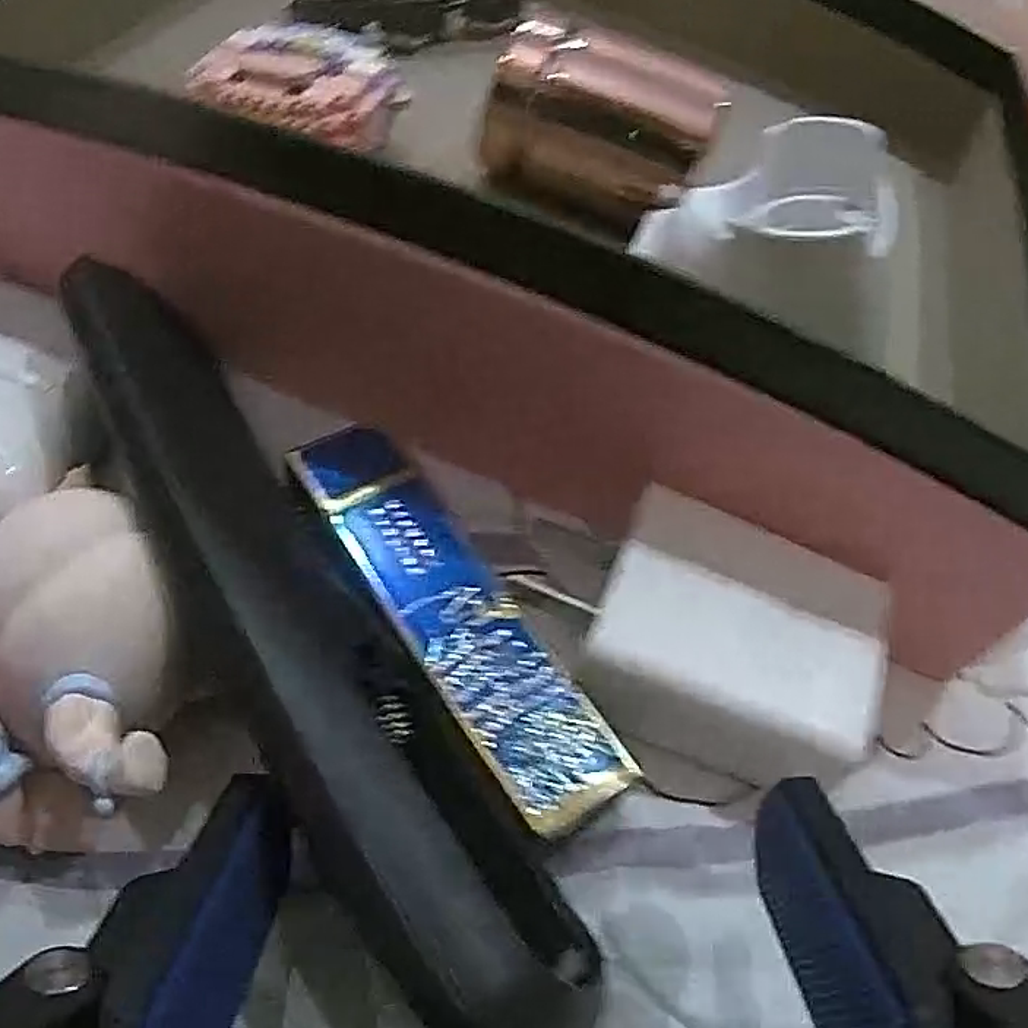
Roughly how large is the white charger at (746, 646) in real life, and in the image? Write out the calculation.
True size ≈ 4.7 cm
Edges: (683, 793), (791, 542)
Size in the image = √((791 − 683)² + (793 − 542)²) = 273 px
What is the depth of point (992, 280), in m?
0.214
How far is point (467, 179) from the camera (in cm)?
21.7
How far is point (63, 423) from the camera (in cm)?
14.3
